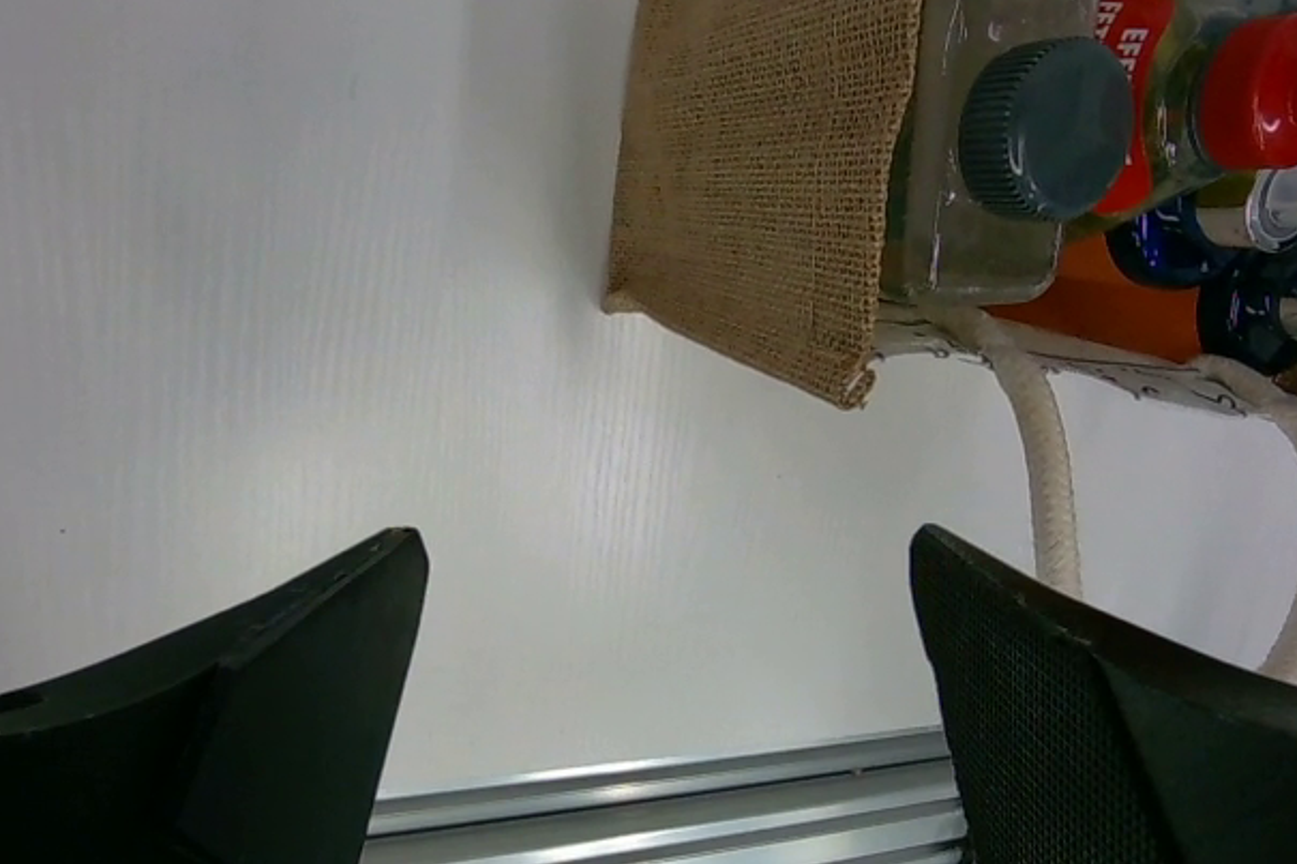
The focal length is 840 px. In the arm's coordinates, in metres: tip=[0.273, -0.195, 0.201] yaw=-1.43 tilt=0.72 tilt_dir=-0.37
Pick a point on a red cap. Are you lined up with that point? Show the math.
Red cap: at (1265, 91)
Spot straight below the gripper: (470, 378)
Offset right in the image ~ 0.129 m
Offset up in the image ~ 0.081 m
Image right, in the arm's axes = (cos(yaw), sin(yaw)) = (cos(-1.43), sin(-1.43)) = (0.140, -0.990)
Image up, in the arm's axes = (-sin(yaw), cos(yaw)) = (0.990, 0.140)
Move = offset right * image right + offset up * image up = 0.129 * (0.140, -0.990) + 0.081 * (0.990, 0.140) = (0.098, -0.116) m
Target = tip + move = (0.273, -0.195) + (0.098, -0.116) = (0.371, -0.311) m
Distance to move = sqrt(0.098**2 + (-0.116)**2) = 0.152 m
Lined up (within 0.02 m)? 0.152 >= 0.02, so no
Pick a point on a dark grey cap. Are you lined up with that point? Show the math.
Dark grey cap: at (1045, 129)
Spot straight below the gripper: (470, 378)
Offset right in the image ~ 0.083 m
Offset up in the image ~ 0.074 m
Image right, in the arm's axes = (cos(yaw), sin(yaw)) = (cos(-1.43), sin(-1.43)) = (0.140, -0.990)
Image up, in the arm's axes = (-sin(yaw), cos(yaw)) = (0.990, 0.140)
Move = offset right * image right + offset up * image up = 0.083 * (0.140, -0.990) + 0.074 * (0.990, 0.140) = (0.085, -0.072) m
Target = tip + move = (0.273, -0.195) + (0.085, -0.072) = (0.358, -0.267) m
Distance to move = sqrt(0.085**2 + (-0.072)**2) = 0.111 m
Lined up (within 0.02 m)? 0.111 >= 0.02, so no
